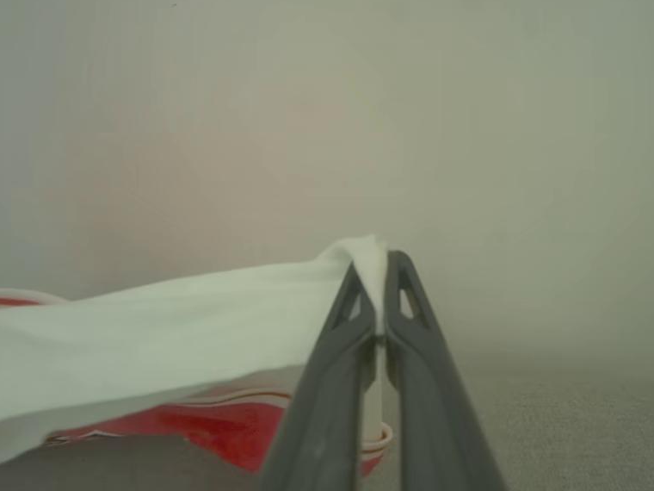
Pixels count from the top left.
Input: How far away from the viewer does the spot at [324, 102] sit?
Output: 12.9 inches
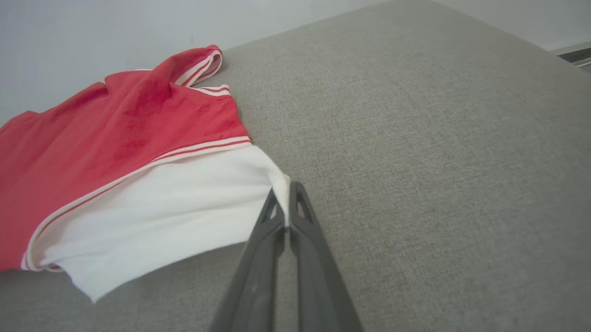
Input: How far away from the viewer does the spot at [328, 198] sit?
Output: 5.9 inches
